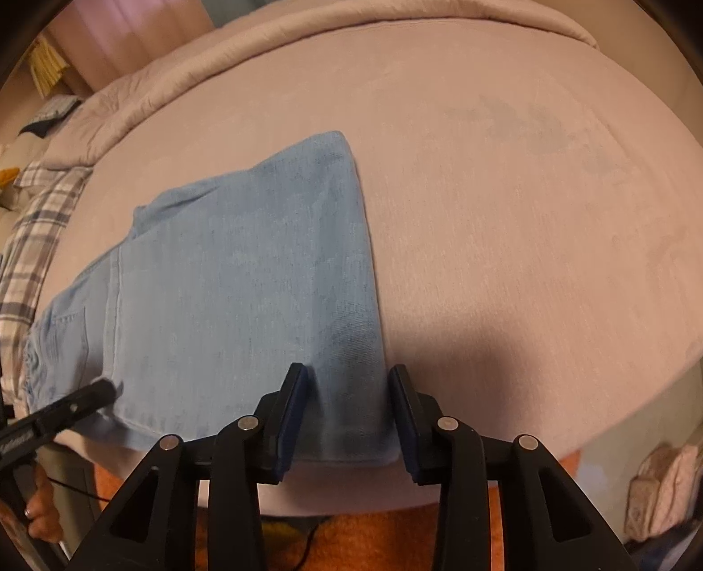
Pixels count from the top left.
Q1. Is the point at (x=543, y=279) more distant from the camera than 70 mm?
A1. Yes

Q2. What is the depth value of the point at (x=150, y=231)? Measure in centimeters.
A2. 19.0 cm

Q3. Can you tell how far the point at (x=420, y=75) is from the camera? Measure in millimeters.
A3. 229 mm

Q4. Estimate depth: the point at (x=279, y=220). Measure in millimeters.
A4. 162 mm

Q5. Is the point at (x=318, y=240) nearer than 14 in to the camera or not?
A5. Yes

